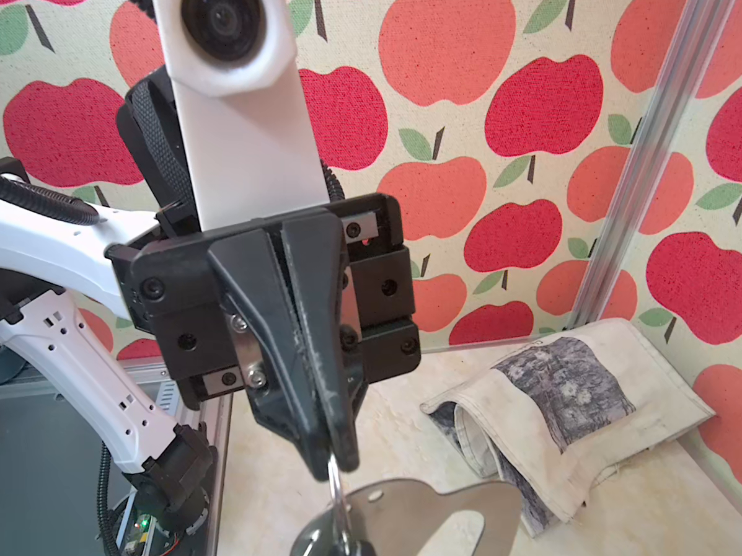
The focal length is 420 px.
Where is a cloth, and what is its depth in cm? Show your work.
Pixel: (584, 398)
Edge pixels: (478, 474), (653, 347)
Apparent size = sqrt((653 - 478)**2 + (474 - 347)**2) = 216 px
True size ~ 34.8 cm
Distance = focal length * true size / apparent size = 420 * 34.8 / 216 = 67.7 cm
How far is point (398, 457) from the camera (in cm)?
64.7
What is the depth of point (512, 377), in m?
0.632
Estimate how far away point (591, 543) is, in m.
0.542
